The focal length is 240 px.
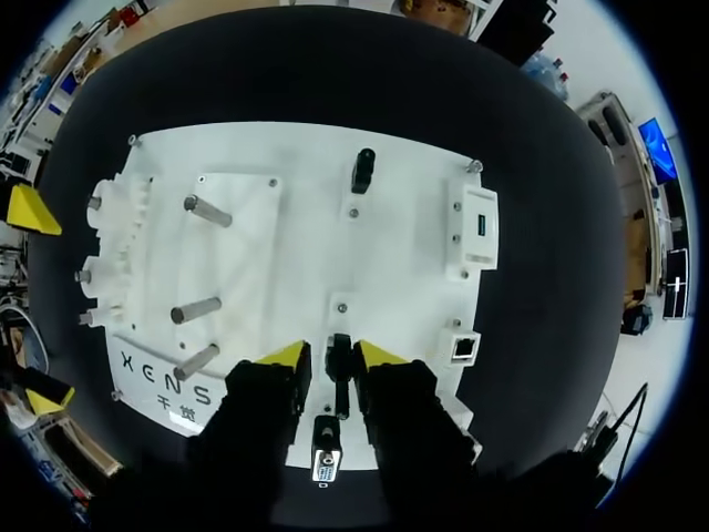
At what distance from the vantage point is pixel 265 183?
0.419 feet

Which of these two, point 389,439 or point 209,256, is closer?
point 389,439

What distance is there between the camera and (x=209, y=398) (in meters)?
0.122

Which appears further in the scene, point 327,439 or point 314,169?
point 314,169

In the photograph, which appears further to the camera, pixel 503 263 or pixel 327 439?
pixel 503 263

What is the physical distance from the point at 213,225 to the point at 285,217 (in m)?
0.046

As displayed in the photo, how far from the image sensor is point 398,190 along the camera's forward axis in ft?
0.444

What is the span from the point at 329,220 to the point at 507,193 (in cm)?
14.2

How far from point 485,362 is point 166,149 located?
0.293 meters

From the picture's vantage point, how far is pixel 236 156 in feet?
0.430

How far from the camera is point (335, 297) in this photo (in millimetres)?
130

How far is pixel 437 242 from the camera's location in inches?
5.31

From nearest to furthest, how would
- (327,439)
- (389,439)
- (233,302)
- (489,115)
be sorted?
(389,439) < (327,439) < (233,302) < (489,115)

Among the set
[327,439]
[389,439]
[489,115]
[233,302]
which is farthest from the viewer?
[489,115]

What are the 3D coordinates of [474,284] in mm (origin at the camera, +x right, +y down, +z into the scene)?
(86, 16, 135)

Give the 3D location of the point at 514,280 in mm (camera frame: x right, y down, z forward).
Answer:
(132, 16, 143)

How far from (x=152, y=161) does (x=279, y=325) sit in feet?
0.529

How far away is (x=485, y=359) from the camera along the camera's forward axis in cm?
14.0

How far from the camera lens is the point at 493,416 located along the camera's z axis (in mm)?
139

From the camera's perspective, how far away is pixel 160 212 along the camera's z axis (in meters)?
0.125

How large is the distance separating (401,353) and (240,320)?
0.097 metres

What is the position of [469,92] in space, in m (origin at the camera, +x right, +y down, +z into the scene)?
(0.116, -0.153, 0.150)

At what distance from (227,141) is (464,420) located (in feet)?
0.775
